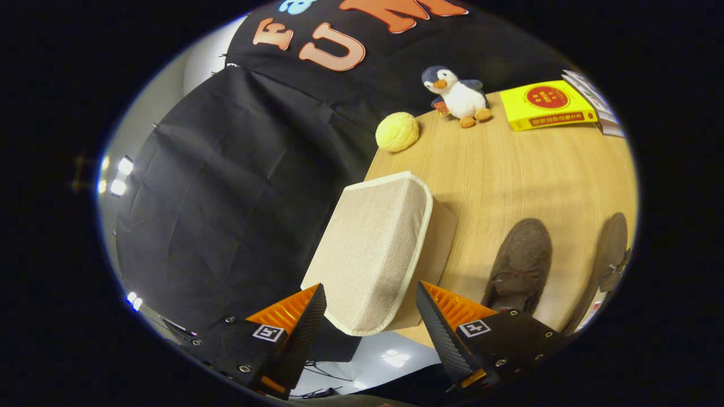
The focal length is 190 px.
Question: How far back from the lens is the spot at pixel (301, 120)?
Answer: 977 millimeters

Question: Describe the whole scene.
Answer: A gripper with two black and orange jaws is above a light wooden table, with a beige fabric box near its open jaws. A plush penguin, a round yellow object, a yellow box or book and dark brown shoes are also on the table. Black fabric hangs behind it, with large colored letters near the top.

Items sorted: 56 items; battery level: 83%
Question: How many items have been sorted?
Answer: 56 items have been sorted.

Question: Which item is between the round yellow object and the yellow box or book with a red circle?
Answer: The plush penguin

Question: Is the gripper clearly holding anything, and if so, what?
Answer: Nothing clearly held; the jaws are open

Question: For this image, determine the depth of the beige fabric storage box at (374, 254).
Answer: 253 millimeters

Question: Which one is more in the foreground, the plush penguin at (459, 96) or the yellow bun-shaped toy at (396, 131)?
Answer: The plush penguin

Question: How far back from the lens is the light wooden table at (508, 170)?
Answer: 298 millimeters

